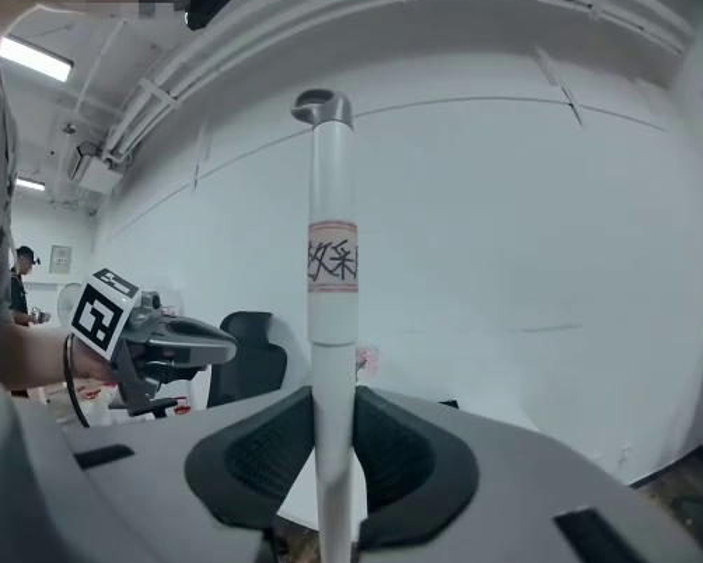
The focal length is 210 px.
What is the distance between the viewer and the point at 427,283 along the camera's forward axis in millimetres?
783

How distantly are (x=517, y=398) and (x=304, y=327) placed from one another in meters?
0.936

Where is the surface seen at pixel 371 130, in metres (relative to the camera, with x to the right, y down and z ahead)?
(0.103, -0.707, 0.879)

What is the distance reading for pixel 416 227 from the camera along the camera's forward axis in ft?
2.646

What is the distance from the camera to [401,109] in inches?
33.22

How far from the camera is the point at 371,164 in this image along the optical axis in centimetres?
87.2

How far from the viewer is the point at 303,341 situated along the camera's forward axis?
3.051 ft

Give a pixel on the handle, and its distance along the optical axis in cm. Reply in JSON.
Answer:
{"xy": [333, 285], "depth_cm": 9.0}

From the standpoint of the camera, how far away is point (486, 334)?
2.307 ft

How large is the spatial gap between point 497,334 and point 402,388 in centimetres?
42.1

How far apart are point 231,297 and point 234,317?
6.57 inches

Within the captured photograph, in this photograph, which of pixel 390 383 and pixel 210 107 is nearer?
pixel 390 383

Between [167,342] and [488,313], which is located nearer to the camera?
[167,342]

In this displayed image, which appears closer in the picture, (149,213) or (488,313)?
(488,313)

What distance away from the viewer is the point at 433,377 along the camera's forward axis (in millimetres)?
751

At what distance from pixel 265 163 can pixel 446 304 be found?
1160mm

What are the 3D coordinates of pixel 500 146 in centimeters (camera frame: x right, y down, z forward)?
(63.2, -56.7, 70.9)

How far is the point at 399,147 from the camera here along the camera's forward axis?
0.838m
